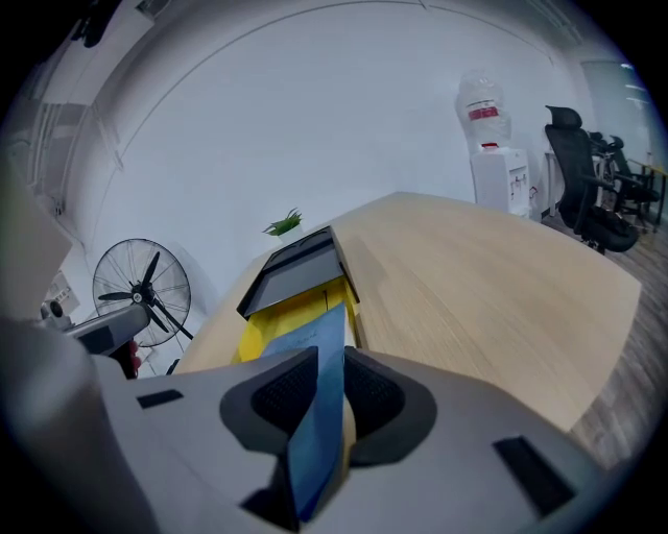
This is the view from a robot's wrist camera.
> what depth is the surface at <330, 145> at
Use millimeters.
688
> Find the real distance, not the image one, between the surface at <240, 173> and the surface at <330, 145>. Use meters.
0.508
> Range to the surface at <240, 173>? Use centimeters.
71.5
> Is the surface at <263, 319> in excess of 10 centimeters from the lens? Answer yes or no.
yes
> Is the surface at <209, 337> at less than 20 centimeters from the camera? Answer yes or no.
no
